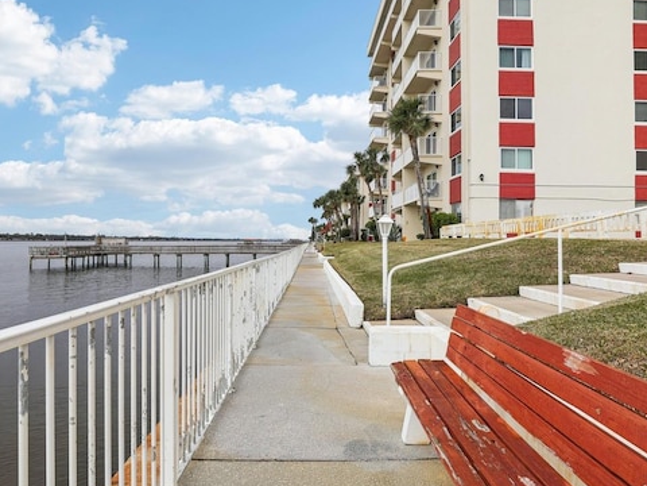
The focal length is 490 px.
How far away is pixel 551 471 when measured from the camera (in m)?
2.18

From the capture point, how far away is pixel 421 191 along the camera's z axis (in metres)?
28.7

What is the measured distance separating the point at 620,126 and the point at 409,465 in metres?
26.9

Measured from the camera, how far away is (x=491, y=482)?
2053 mm

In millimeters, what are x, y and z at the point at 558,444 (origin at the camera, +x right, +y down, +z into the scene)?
(1007, 864, 2114)

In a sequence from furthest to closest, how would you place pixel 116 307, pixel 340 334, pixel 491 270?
pixel 491 270
pixel 340 334
pixel 116 307

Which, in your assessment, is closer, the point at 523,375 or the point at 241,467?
the point at 523,375

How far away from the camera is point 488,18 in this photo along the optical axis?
25074 millimetres

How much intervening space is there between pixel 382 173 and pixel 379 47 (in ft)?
40.4

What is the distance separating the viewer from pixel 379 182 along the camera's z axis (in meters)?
49.1

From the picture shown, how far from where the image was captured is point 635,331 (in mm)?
4452

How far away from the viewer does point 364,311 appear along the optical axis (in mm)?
8532

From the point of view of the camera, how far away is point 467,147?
2558 cm

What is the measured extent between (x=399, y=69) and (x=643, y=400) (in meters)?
38.7

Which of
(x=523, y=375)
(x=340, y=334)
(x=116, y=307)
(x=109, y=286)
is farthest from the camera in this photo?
(x=109, y=286)

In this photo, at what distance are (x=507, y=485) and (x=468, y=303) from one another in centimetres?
687

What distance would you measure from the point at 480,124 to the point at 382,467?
24.2 meters

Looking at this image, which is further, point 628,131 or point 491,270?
point 628,131

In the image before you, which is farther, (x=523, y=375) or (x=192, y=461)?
(x=192, y=461)

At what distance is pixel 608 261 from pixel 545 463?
374 inches

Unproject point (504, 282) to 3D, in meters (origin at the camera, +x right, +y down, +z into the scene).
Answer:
(3.55, 0.78, 9.68)

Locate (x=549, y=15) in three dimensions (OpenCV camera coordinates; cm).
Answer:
(1138, -1146, 2506)

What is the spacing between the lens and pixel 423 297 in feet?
30.1
